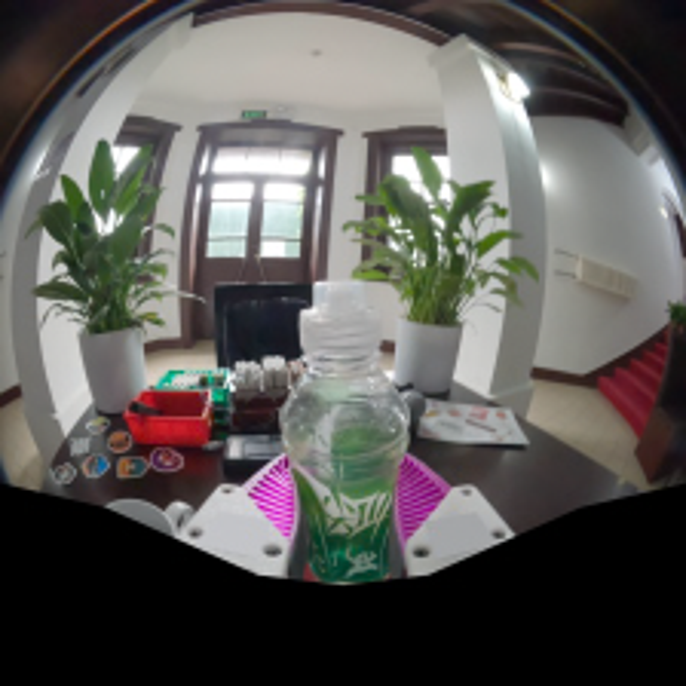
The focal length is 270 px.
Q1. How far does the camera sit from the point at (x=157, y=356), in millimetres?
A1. 2644 millimetres

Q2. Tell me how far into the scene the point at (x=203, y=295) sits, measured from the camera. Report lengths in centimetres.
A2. 337.8 centimetres

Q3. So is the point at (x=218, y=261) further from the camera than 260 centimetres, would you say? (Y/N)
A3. Y

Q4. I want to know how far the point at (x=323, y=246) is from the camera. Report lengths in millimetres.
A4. 3180 millimetres

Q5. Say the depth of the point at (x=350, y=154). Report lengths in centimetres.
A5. 288.6 centimetres

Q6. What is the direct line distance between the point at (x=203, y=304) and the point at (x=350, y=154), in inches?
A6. 112.7 inches

